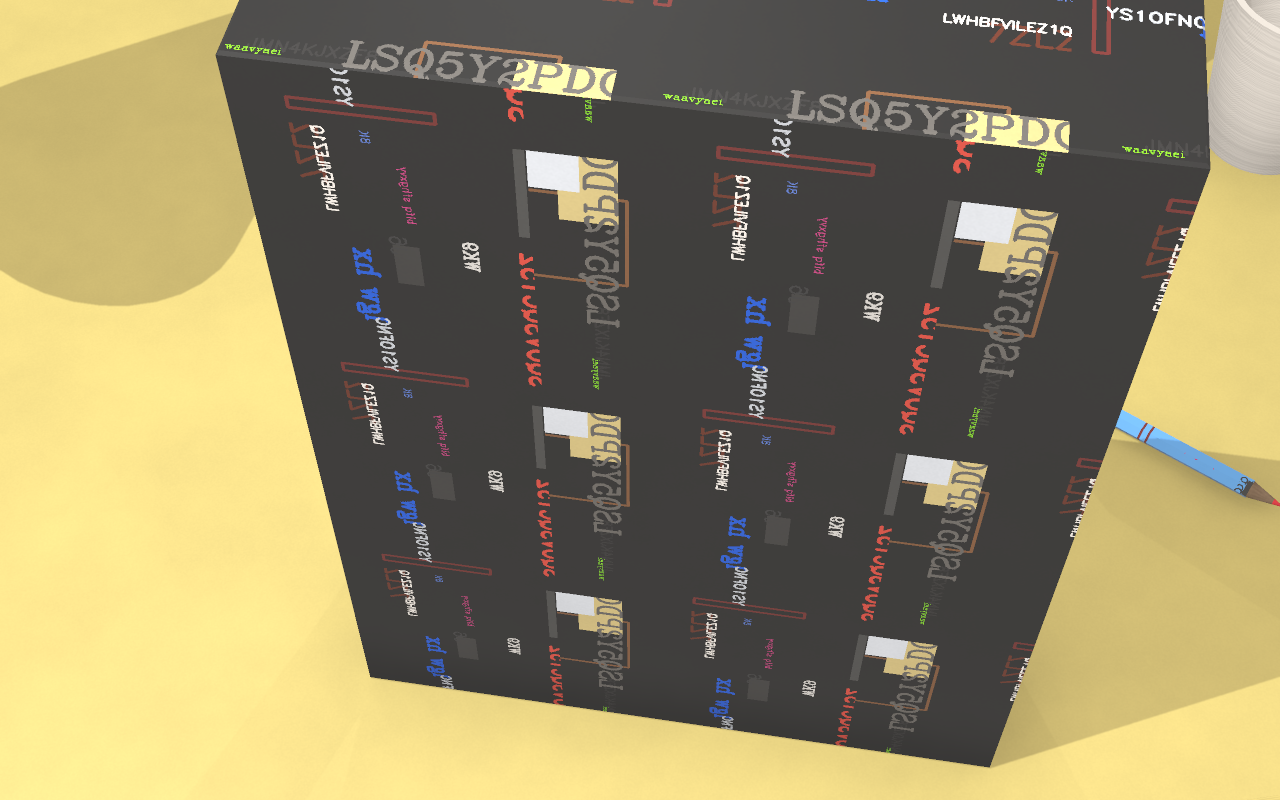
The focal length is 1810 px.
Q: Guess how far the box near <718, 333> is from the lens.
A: 44.4 cm.
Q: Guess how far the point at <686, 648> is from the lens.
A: 57.5 cm.
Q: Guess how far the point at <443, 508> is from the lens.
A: 53.0 cm.
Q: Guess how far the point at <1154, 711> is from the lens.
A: 62.1 cm.
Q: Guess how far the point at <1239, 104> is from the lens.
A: 74.5 cm.
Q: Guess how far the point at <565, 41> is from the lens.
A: 39.6 cm.
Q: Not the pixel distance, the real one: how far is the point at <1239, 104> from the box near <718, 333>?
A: 39.1 cm.
